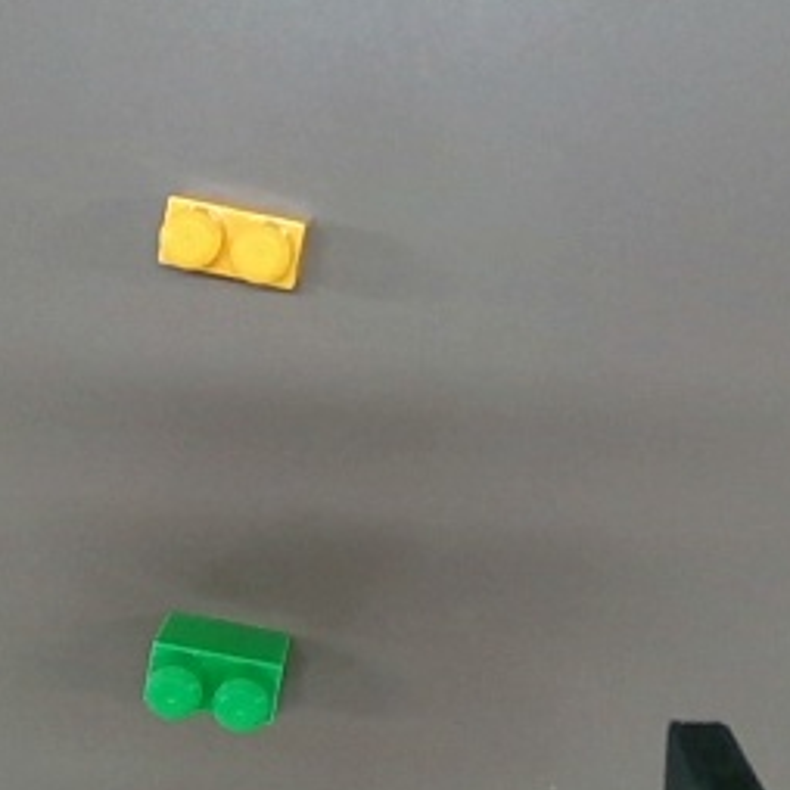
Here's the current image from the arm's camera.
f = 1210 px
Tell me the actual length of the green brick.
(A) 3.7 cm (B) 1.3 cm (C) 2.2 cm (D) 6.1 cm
(D) 6.1 cm
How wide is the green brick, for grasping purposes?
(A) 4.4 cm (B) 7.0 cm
(A) 4.4 cm
